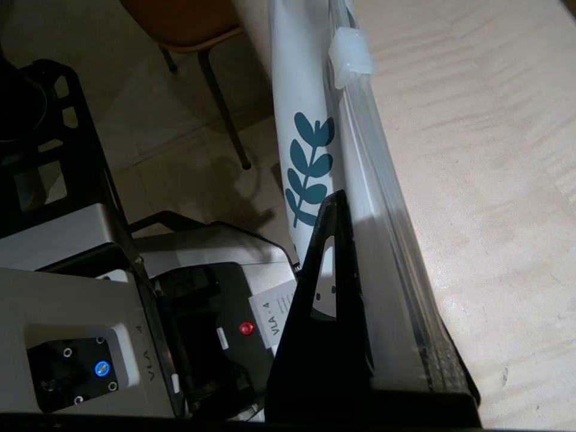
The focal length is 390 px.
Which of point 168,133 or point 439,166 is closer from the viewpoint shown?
point 439,166

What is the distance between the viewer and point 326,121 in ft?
0.399

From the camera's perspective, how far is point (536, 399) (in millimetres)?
206

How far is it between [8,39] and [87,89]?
15.87 inches

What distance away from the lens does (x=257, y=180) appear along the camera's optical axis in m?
1.062

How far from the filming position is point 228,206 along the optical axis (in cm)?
106.0

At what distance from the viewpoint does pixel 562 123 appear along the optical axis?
242 mm

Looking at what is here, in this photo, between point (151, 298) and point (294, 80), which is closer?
point (294, 80)

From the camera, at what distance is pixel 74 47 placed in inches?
51.85

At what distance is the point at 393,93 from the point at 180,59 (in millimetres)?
1110

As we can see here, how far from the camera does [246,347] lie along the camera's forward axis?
72.6 centimetres

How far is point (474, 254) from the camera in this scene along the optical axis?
23.0 cm

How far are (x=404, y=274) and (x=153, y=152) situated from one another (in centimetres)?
117.4

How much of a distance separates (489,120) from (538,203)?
63 mm

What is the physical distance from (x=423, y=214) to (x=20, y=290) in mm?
278

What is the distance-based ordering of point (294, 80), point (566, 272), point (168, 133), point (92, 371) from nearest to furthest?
1. point (294, 80)
2. point (566, 272)
3. point (92, 371)
4. point (168, 133)

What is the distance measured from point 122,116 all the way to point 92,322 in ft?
3.258

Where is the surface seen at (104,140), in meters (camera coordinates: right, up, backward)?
(-0.547, 0.228, -1.198)

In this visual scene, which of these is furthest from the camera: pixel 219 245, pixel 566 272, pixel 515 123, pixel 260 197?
pixel 260 197

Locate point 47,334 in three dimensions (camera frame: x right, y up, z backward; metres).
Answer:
(-0.185, -0.091, -0.311)

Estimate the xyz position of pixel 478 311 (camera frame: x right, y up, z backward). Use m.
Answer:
(0.113, -0.057, -0.222)

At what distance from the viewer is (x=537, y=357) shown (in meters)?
0.211

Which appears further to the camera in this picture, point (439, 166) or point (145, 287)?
point (145, 287)
